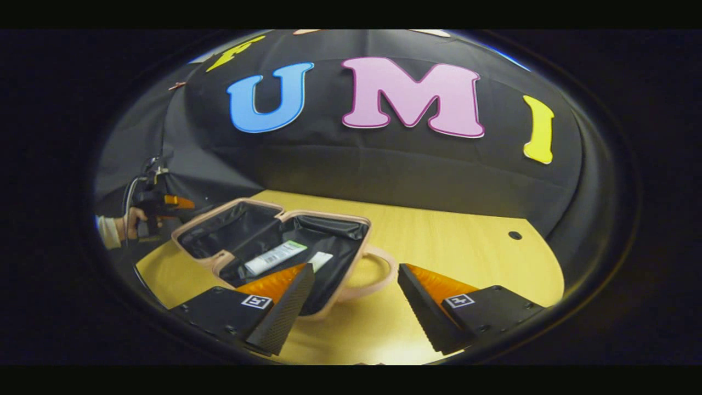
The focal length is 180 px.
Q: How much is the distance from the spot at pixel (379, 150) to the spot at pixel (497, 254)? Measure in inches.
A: That's roughly 18.3 inches.
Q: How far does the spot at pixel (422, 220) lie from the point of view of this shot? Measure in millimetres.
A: 496 millimetres or so.
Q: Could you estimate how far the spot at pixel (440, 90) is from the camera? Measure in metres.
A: It's about 0.307 metres away.
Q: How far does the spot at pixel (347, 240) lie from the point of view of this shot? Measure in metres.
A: The depth is 0.395 metres.
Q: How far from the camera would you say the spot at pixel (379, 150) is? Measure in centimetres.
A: I'd say 44.3 centimetres.
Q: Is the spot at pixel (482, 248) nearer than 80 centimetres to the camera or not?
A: yes
